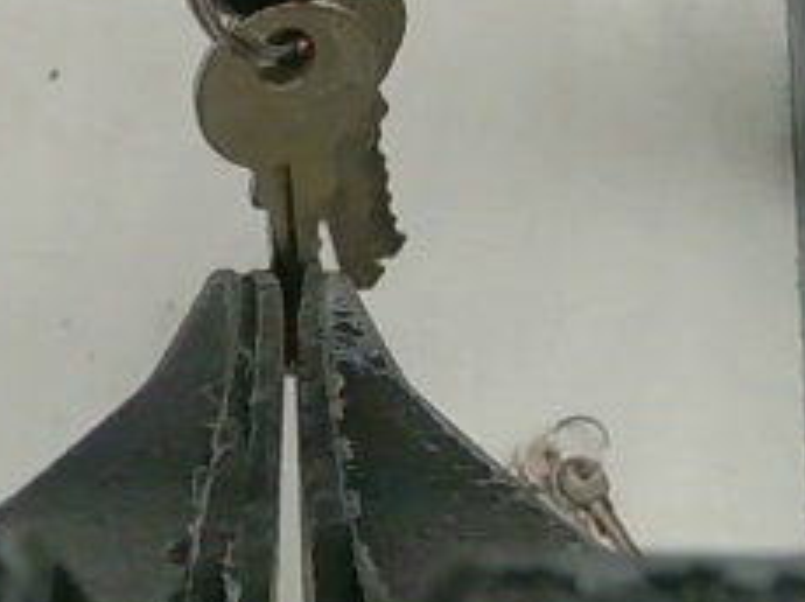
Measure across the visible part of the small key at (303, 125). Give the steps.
True span ≈ 1.6 cm
Edge pixels: (239, 162), (376, 85)
Span in the image = sqrt((376 - 239)^2 + (162 - 85)^2) = 157 px
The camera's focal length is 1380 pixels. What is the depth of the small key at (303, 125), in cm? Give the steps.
Distance = focal length * true span / span in the image = 1380 * 1.6 / 157 = 14.1 cm
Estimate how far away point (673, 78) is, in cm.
58.5
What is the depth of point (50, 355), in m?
0.51
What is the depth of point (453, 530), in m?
0.08
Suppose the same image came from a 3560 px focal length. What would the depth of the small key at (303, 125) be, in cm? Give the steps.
Distance = focal length * true span / span in the image = 3560 * 1.6 / 157 = 36.3 cm
